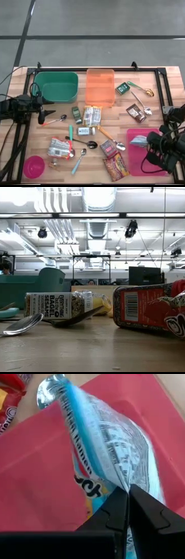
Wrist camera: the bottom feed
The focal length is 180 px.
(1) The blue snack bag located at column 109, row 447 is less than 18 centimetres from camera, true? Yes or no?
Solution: Yes.
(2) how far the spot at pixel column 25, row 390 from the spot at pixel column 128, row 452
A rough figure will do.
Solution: About 18 centimetres.
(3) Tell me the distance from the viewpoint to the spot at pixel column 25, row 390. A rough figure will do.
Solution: About 23 centimetres.
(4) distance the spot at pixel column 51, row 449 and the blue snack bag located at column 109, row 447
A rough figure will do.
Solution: About 16 centimetres.
